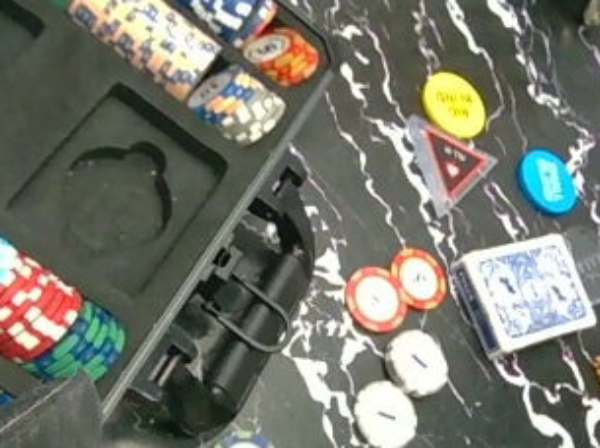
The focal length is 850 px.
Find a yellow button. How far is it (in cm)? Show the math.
Pixel: (455, 111)
Endpoints: (426, 86), (485, 125)
Size in pixels = sqrt((485 - 426)^2 + (125 - 86)^2) = 71 px
Real size: about 5.1 cm
Depth = focal length * real size / size in pixels = 850 * 5.1 / 71 = 61.1 cm
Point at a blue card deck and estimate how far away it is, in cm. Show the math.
Pixel: (520, 289)
Endpoints: (506, 247), (537, 342)
Size in pixels = sqrt((537 - 506)^2 + (342 - 247)^2) = 100 px
Real size: about 6.4 cm
Depth = focal length * real size / size in pixels = 850 * 6.4 / 100 = 54.4 cm
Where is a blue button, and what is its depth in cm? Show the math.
Pixel: (541, 171)
Endpoints: (530, 152), (562, 215)
Size in pixels = sqrt((562 - 530)^2 + (215 - 152)^2) = 71 px
Real size: about 5.1 cm
Depth = focal length * real size / size in pixels = 850 * 5.1 / 71 = 61.1 cm
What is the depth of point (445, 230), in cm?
55.4
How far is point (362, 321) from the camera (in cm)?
49.2
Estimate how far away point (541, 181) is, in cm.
61.2
